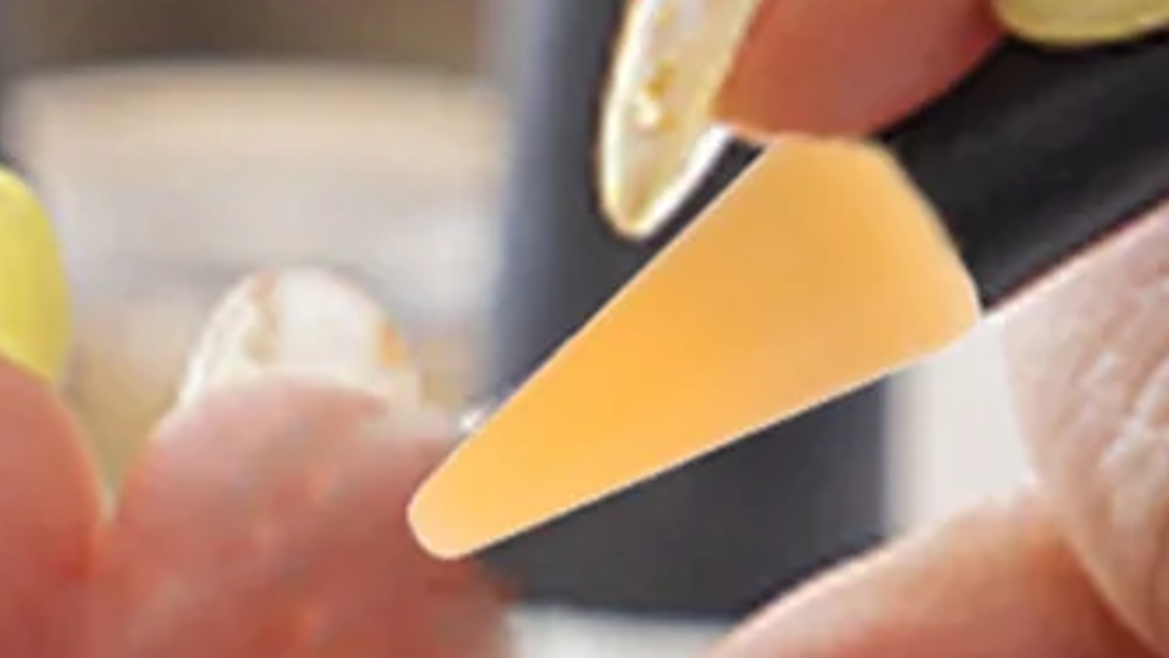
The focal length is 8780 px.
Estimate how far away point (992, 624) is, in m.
0.323
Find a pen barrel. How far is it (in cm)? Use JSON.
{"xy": [1086, 141], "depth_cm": 28.6}
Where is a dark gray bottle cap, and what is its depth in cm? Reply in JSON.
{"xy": [554, 54], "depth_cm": 41.9}
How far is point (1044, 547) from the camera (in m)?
0.327
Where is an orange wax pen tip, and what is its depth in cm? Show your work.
Location: (712, 341)
Endpoints: (411, 530), (929, 208)
Size in pixels = sqrt((929 - 411)^2 + (530 - 208)^2) = 610 px
Actual size ≈ 2.0 cm
Distance from the camera = focal length * actual size / size in pixels = 8780 * 2.0 / 610 = 28.8 cm
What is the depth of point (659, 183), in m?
0.290
